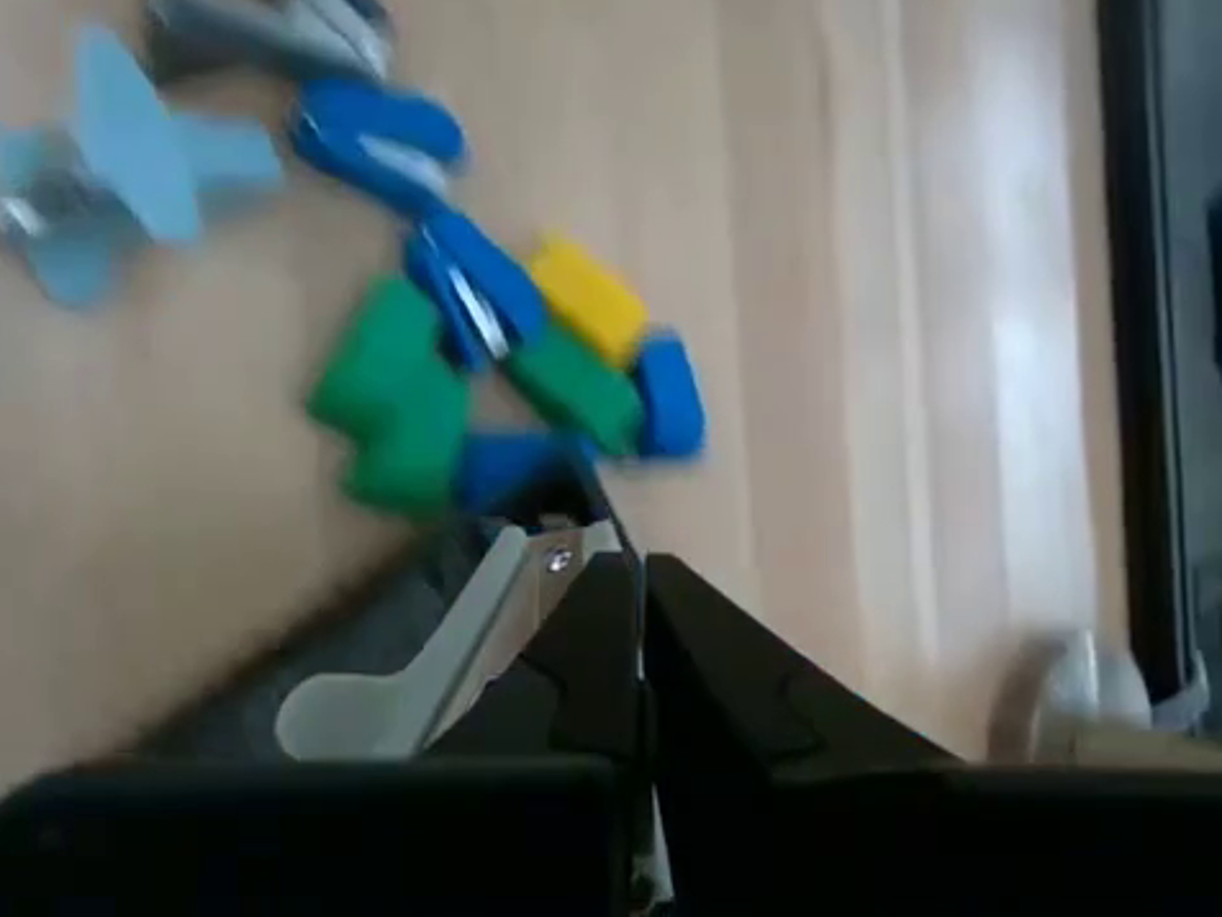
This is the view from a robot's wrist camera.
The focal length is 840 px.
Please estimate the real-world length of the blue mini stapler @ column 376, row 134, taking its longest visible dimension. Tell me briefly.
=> Somewhere around 1.5 inches.
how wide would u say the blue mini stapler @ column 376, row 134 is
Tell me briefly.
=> Best guess: 1.0 inches.
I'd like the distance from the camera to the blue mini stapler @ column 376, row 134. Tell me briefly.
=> 7.6 inches.
